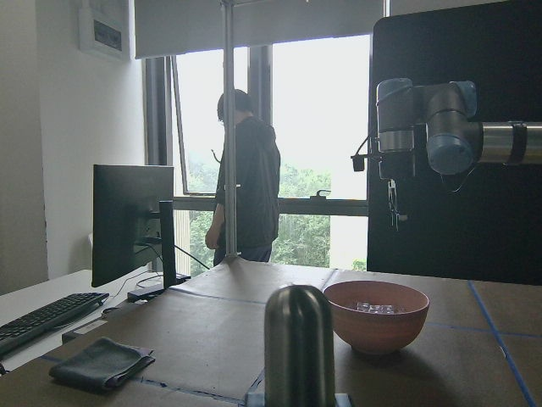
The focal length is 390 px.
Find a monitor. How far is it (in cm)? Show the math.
Location: (132, 221)
Edge pixels: (134, 165), (134, 270)
Apparent span = 270 - 165 = 105 px
Physical span ≈ 31.7 cm
Distance from the camera = focal length · physical span / apparent span = 390 · 31.7 / 105 = 117.7 cm
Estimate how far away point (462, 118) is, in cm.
73.9
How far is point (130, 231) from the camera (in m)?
1.18
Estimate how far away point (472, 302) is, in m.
1.00
